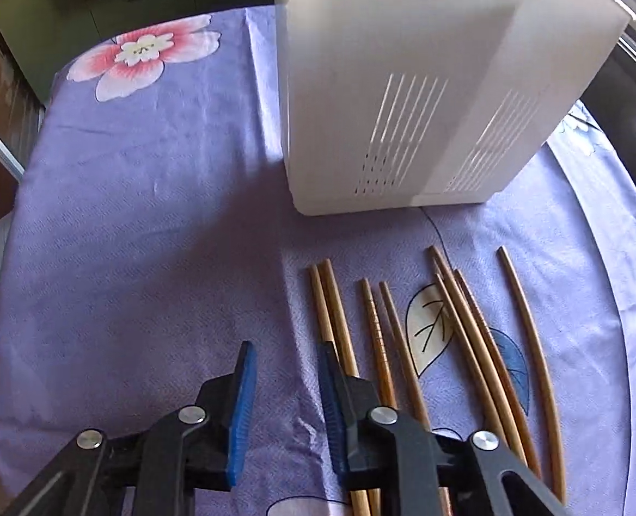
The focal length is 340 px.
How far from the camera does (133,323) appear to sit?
14.7 centimetres

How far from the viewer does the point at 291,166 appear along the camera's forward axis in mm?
146

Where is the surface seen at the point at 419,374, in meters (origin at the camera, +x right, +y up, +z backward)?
(0.050, -0.056, -0.152)

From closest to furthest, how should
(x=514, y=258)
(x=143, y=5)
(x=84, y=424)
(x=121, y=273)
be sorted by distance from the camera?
1. (x=84, y=424)
2. (x=121, y=273)
3. (x=514, y=258)
4. (x=143, y=5)

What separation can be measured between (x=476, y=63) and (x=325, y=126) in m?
0.062

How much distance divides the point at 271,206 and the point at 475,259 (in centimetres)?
12.1

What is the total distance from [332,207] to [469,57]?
0.105 metres

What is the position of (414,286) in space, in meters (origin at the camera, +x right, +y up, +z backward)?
(0.051, -0.014, -0.171)

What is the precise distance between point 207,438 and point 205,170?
0.159 m

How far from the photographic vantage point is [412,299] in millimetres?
167

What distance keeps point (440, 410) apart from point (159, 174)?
0.207 m

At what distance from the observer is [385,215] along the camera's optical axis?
186 millimetres

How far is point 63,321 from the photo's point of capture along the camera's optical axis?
0.143m

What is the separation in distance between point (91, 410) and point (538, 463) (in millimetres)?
243

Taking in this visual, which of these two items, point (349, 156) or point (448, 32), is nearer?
point (448, 32)

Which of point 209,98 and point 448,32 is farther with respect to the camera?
point 209,98

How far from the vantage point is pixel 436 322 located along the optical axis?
6.44 inches

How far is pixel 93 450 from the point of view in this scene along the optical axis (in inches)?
2.19

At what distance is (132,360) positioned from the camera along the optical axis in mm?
140

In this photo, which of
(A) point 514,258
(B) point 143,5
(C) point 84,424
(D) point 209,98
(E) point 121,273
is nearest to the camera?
(C) point 84,424

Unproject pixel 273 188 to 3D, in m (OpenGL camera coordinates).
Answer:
(-0.025, 0.040, -0.187)

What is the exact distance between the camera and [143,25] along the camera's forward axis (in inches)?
43.42

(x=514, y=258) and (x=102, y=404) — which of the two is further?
(x=514, y=258)
